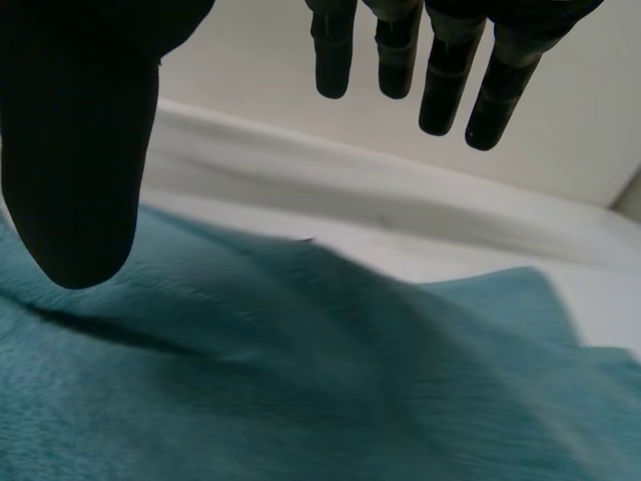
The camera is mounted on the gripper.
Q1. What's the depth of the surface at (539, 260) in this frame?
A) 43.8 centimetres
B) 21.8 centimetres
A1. A)

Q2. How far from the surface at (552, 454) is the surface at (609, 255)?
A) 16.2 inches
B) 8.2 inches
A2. A)

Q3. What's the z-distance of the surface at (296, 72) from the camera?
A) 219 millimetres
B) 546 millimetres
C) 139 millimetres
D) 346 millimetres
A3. B)

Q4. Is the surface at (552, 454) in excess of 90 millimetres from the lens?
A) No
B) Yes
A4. B)

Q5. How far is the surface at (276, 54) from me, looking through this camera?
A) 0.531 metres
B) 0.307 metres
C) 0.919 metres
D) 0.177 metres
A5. A)

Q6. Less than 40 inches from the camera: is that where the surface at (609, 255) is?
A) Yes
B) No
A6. A)

